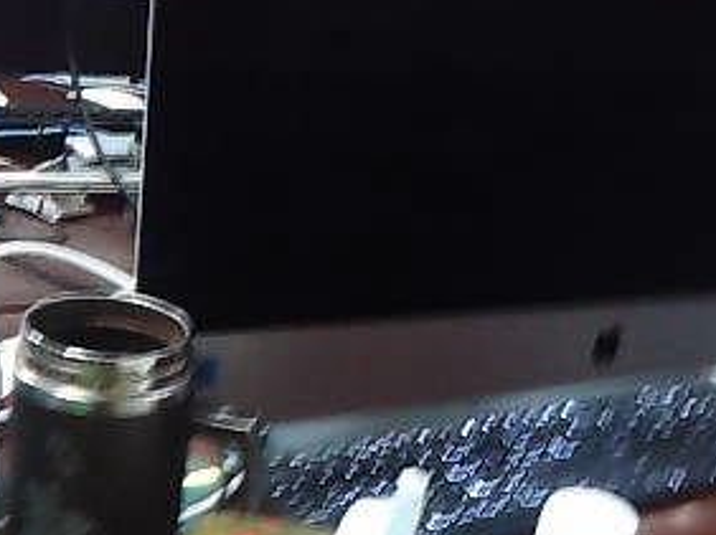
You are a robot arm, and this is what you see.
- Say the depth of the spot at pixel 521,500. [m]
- Looks like 0.721 meters.
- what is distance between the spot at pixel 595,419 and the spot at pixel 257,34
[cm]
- Straight line: 42.3 centimeters.
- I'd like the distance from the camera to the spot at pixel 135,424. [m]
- The depth is 0.520 meters.
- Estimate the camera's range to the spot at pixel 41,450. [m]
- The camera is 0.524 meters from the spot at pixel 41,450.
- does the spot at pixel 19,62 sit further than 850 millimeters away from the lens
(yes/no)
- Yes.
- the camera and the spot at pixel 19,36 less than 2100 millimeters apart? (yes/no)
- Yes.
